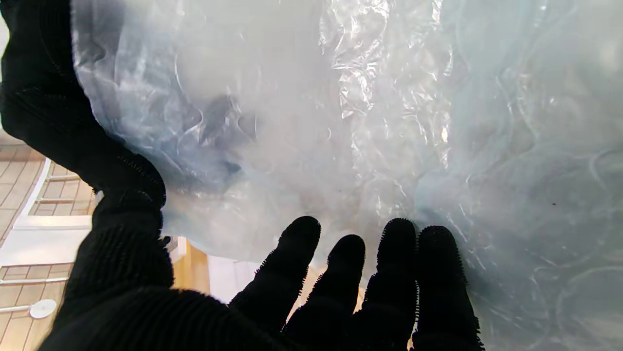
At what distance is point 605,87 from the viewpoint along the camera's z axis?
76mm

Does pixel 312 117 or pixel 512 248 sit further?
pixel 312 117

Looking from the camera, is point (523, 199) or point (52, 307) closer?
point (523, 199)

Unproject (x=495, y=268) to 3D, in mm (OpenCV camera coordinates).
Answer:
(77, 34, 107)

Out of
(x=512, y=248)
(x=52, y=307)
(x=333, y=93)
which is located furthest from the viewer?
(x=52, y=307)

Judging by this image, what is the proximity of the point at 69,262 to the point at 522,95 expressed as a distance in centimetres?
63.1

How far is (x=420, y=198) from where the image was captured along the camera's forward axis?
0.123m

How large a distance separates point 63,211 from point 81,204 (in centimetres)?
3.1

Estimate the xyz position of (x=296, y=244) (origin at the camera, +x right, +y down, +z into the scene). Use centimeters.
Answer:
(-0.3, 2.6, 11.5)

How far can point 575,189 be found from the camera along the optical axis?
86mm

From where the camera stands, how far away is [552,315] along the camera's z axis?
0.092m

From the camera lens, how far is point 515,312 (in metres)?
0.103

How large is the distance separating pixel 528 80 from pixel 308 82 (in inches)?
3.32

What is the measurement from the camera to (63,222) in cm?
50.8

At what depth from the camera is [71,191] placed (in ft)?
1.838

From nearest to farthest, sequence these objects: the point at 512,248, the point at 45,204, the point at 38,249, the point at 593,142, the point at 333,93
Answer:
1. the point at 593,142
2. the point at 512,248
3. the point at 333,93
4. the point at 38,249
5. the point at 45,204

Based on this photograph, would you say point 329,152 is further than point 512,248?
Yes

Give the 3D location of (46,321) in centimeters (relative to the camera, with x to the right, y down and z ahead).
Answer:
(-38.6, 20.4, 39.0)

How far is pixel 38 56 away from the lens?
0.381 feet

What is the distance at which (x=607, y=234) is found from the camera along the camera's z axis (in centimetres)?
7.9

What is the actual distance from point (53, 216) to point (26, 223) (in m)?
0.040

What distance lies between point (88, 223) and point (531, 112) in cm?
67.3
